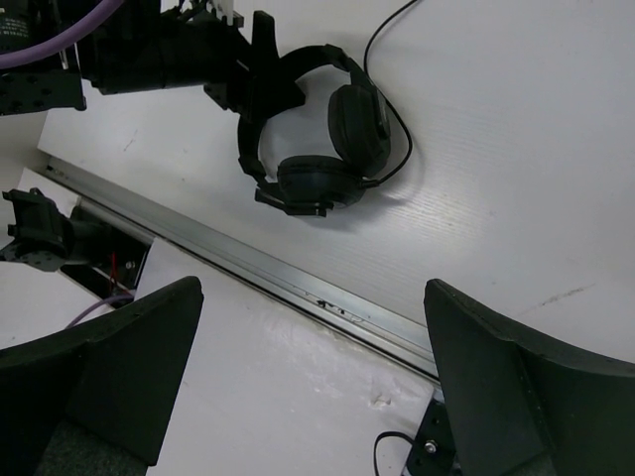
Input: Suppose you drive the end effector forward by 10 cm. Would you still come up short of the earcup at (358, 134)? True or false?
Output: true
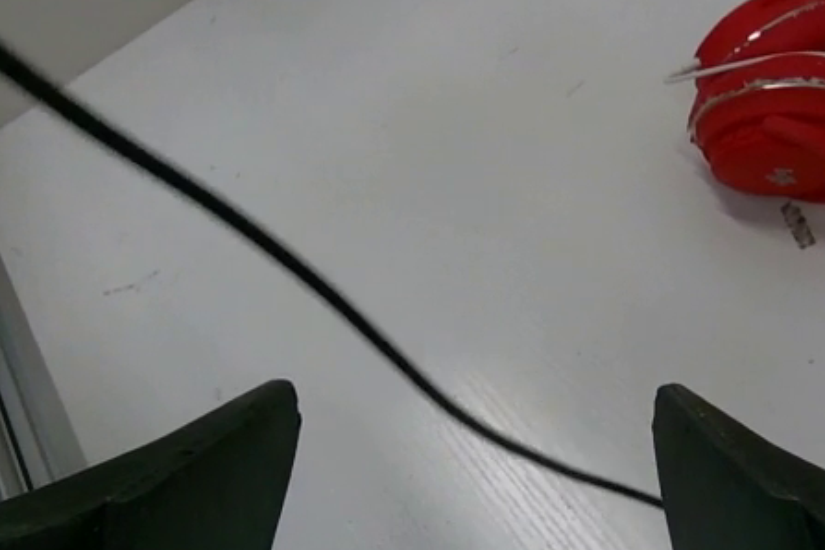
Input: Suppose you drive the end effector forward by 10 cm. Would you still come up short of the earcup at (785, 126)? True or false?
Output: true
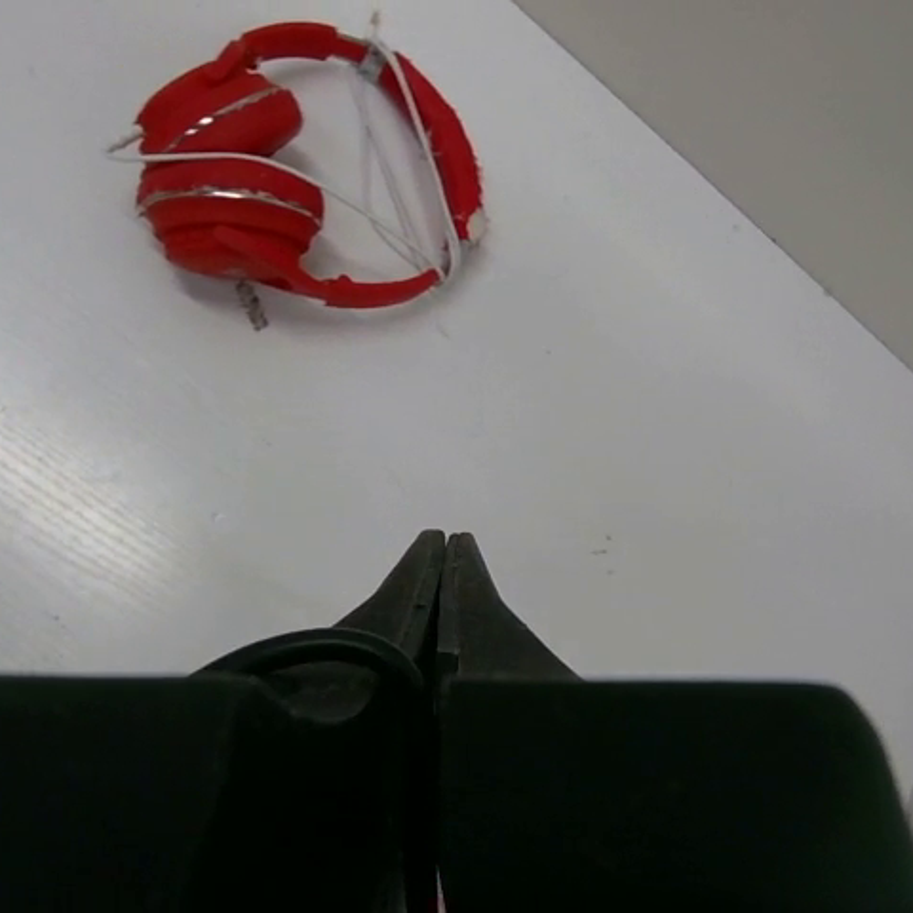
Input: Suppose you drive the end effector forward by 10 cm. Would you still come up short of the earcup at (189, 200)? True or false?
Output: true
